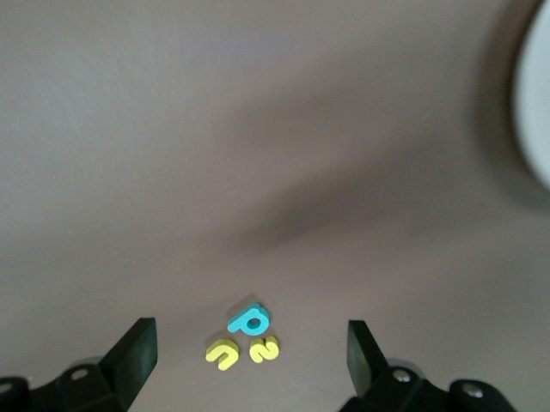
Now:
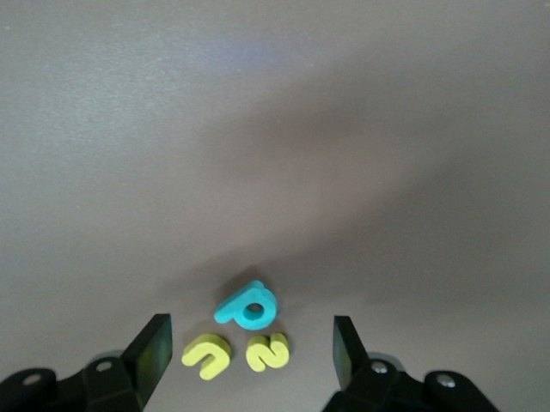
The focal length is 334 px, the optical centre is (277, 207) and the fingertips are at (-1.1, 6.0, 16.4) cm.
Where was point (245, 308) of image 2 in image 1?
[248, 321]
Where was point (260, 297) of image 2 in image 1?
[258, 314]
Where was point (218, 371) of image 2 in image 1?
[231, 363]
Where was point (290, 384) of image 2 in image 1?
[280, 369]
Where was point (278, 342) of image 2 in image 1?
[271, 342]
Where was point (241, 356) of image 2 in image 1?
[246, 353]
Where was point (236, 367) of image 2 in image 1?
[243, 360]
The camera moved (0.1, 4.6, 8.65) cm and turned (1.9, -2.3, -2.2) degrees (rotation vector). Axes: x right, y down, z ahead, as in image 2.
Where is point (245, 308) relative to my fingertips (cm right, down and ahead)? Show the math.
Match in image 1: (248, 321)
Lens distortion: small
With the camera's turn undone = (248, 321) rotated by (-1.9, 2.3, 2.2) degrees = (257, 332)
Shift in y = 332 - 308 = 24 px
Pixels from centre = 332 - 207 = 125 px
Depth = (focal length × move down - pixels from centre × move ahead) / shift = (334 × 4.6 - 125 × 8.65) / 24 = (1536.4 - 1081.25) / 24 = 455.15 / 24 = 19.0 cm
Right of the camera = (x - centre x) × depth / focal length = (245 - 277) × 19.0 / 334 = -1.8 cm
Down from the camera = (y - centre y) × depth / focal length = (308 - 207) × 19.0 / 334 = 5.7 cm
Offset = (right, down, depth) - fingertips = (-1.8, 5.7, 19.0) - (-1.1, 6.0, 16.4) = (-0.7, -0.3, 2.6) cm
Would closing now pinch that exact spot? no
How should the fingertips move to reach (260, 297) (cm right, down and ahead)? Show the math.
Match in image 1: (258, 314)
Lens distortion: small
With the camera's turn undone = (258, 314) rotated by (-1.9, 2.3, 2.2) degrees = (267, 326)
Shift in y = 326 - 297 = 29 px
Pixels from centre = 326 - 207 = 119 px
Depth = (focal length × move down - pixels from centre × move ahead) / shift = (334 × 4.6 - 119 × 8.65) / 29 = (1536.4 - 1029.35) / 29 = 507.05 / 29 = 17.5 cm
Right of the camera = (x - centre x) × depth / focal length = (260 - 277) × 17.5 / 334 = -0.9 cm
Down from the camera = (y - centre y) × depth / focal length = (297 - 207) × 17.5 / 334 = 4.7 cm
Offset = (right, down, depth) - fingertips = (-0.9, 4.7, 17.5) - (-1.1, 6.0, 16.4) = (0.2, -1.3, 1.1) cm
Would closing now pinch that exact spot? maybe
